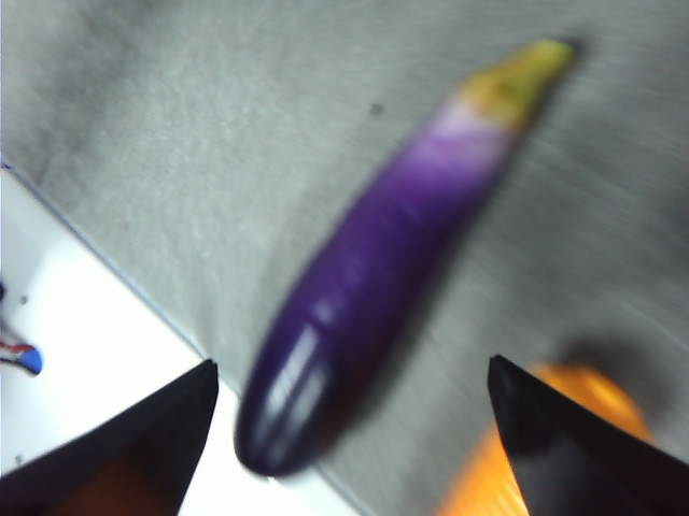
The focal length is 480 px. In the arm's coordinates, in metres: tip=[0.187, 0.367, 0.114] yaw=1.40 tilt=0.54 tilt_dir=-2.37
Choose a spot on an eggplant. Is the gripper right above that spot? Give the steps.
Eggplant: at (378, 269)
Where the gripper would land: (440, 319)
Gap right in the picture ≈ -0.021 m
Gap up in the picture ≈ 0.021 m
Picture right, in the arm's axes = (cos(yaw), sin(yaw)) = (cos(1.40), sin(1.40)) = (0.170, 0.985)
Picture up, in the arm's axes = (-sin(yaw), cos(yaw)) = (-0.985, 0.170)
Move = gap right × picture right + gap up × picture up = -0.021 × (0.170, 0.985) + 0.021 × (-0.985, 0.170) = (-0.024, -0.017) m
Goal = tip + move = (0.187, 0.367) + (-0.024, -0.017) = (0.163, 0.350) m
Distance to move = √((-0.024)² + (-0.017)²) = 0.029 m
Lined up (within 0.02 m)? 0.029 ≥ 0.02, so no
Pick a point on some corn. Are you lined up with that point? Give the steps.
Corn: at (487, 479)
Where the gripper would land: (440, 319)
Gap right in the picture ≈ 0.025 m
Gap up in the picture ≈ -0.047 m
Picture right, in the arm's axes = (cos(yaw), sin(yaw)) = (cos(1.40), sin(1.40)) = (0.170, 0.985)
Picture up, in the arm's axes = (-sin(yaw), cos(yaw)) = (-0.985, 0.170)
Move = gap right × picture right + gap up × picture up = 0.025 × (0.170, 0.985) + (-0.047) × (-0.985, 0.170) = (0.051, 0.017) m
Goal = tip + move = (0.187, 0.367) + (0.051, 0.017) = (0.238, 0.384) m
Distance to move = √(0.051² + 0.017²) = 0.054 m
Lined up (within 0.02 m)? 0.054 ≥ 0.02, so no
